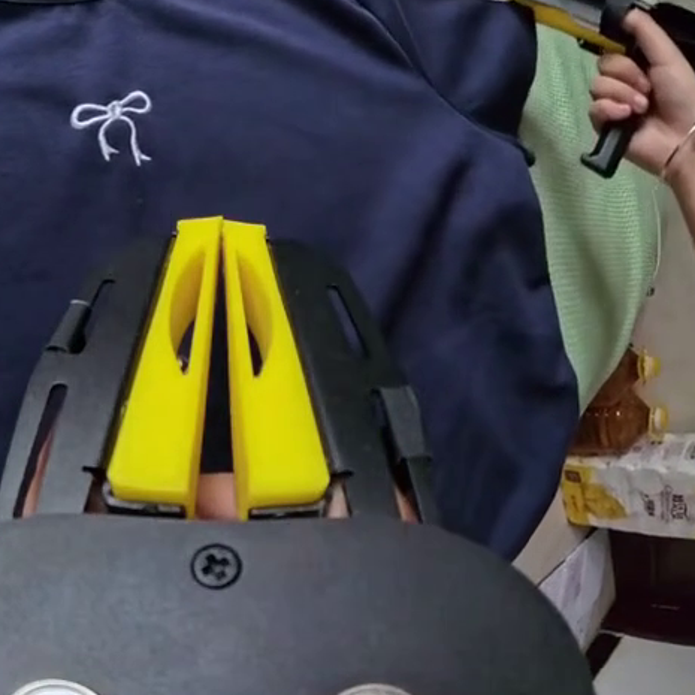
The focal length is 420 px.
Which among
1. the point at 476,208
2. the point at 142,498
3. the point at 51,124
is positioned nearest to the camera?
the point at 142,498

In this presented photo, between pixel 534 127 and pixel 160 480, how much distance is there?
1.380 ft

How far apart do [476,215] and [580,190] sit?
0.808ft

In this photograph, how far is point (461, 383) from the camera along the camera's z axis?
0.25m

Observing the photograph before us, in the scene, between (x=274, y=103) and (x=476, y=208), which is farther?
(x=476, y=208)

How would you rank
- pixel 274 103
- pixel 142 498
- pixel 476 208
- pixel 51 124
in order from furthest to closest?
pixel 476 208 > pixel 274 103 > pixel 51 124 > pixel 142 498

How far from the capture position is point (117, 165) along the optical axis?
0.14 metres

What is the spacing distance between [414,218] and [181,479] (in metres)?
0.19

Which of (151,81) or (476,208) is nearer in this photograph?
(151,81)

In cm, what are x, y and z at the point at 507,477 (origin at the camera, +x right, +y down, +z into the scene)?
(10.7, 8.7, 27.4)

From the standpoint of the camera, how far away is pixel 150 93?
0.15m

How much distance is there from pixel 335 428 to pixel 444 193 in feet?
0.62

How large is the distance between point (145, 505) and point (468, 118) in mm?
278

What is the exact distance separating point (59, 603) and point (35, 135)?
0.17m

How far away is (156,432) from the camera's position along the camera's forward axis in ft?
0.22

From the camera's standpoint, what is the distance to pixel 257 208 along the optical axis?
0.18m

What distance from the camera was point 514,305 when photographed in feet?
0.85

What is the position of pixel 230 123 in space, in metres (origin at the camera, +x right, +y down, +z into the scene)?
(-0.050, -0.103, 0.170)

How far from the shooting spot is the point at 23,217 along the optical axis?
0.12 meters

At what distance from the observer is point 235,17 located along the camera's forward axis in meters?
0.17

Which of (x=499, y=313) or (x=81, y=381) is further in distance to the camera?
(x=499, y=313)

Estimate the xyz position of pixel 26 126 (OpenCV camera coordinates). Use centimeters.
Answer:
(-12.9, -8.7, 12.0)

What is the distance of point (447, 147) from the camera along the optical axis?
0.23 metres
